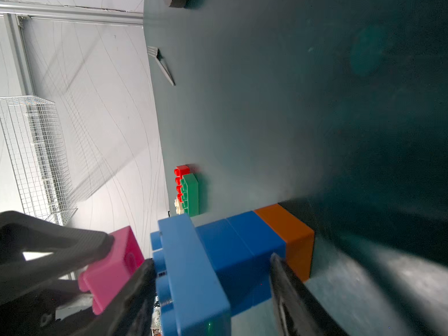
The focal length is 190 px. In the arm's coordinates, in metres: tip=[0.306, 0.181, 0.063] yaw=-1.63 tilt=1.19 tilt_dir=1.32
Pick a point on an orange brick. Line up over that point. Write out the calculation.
Orange brick: at (295, 238)
Where the gripper would land: (296, 242)
Gap right in the image ≈ 0.010 m
Gap up in the image ≈ 0.013 m
Image right, in the arm's axes = (cos(yaw), sin(yaw)) = (cos(-1.63), sin(-1.63)) = (-0.059, -0.998)
Image up, in the arm's axes = (-sin(yaw), cos(yaw)) = (0.998, -0.059)
Move = gap right * image right + gap up * image up = 0.010 * (-0.059, -0.998) + 0.013 * (0.998, -0.059) = (0.012, -0.011) m
Target = tip + move = (0.306, 0.181) + (0.012, -0.011) = (0.318, 0.170) m
Length of the move = sqrt(0.012^2 + (-0.011)^2) = 0.016 m
Lined up before moving (within 0.02 m)? 0.016 < 0.02, so yes
